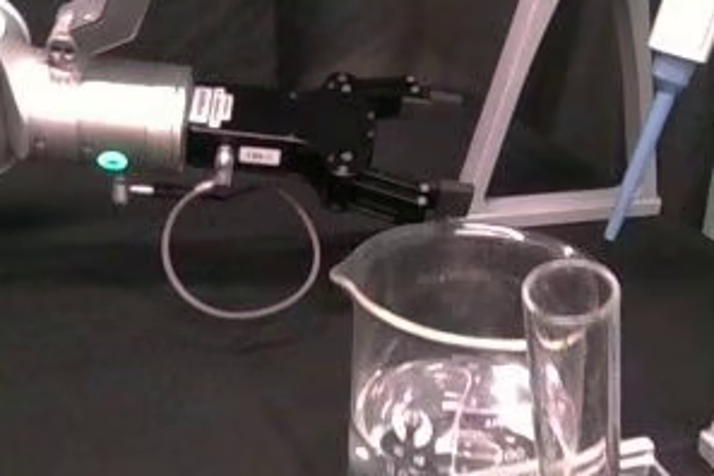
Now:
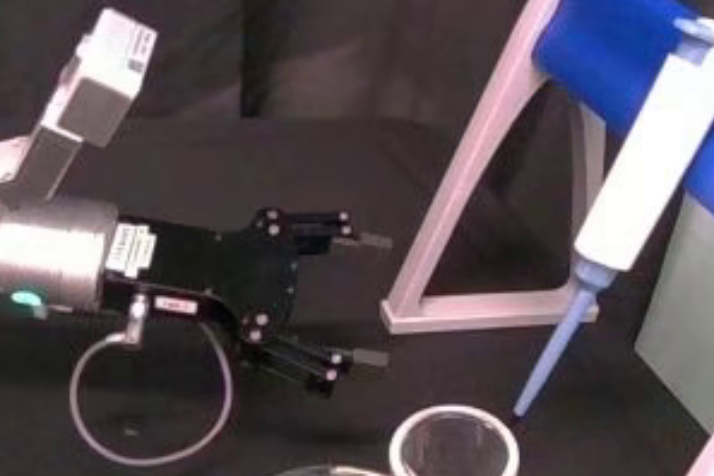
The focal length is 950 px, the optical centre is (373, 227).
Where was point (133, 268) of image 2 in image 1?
[215, 120]
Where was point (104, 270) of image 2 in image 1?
[188, 123]
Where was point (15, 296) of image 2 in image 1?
[102, 159]
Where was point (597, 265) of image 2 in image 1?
[673, 58]
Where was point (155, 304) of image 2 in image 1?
[239, 155]
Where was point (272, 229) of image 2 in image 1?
[345, 89]
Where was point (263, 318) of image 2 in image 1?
[347, 155]
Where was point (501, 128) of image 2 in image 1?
[549, 5]
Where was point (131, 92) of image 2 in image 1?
out of view
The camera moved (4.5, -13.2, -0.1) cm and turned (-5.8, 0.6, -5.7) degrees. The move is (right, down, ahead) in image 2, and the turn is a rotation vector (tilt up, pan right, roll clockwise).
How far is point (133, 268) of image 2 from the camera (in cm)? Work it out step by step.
Same point in image 1: (215, 120)
Lens distortion: small
Corrected for the turn = (215, 120) rotated by (5.8, -0.6, 5.7) degrees = (218, 5)
Parallax in y = 5 − 268 = -263 px
Pixels from centre = 5 − 227 = -222 px
Depth = (focal length × move down − pixels from centre × move ahead) ÷ parallax = (950 × (-13.2) − (-222) × (-0.1)) ÷ (-263) = (-12540 − 22.2) ÷ (-263) = -12562.2 ÷ (-263) = 47.8 cm
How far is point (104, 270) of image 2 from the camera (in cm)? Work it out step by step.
Same point in image 1: (188, 123)
Lens distortion: small
Corrected for the turn = (188, 123) rotated by (5.8, -0.6, 5.7) degrees = (191, 5)
Parallax in y = 5 − 270 = -265 px
Pixels from centre = 5 − 227 = -222 px
Depth = (focal length × move down − pixels from centre × move ahead) ÷ parallax = (950 × (-13.2) − (-222) × (-0.1)) ÷ (-265) = (-12540 − 22.2) ÷ (-265) = -12562.2 ÷ (-265) = 47.4 cm
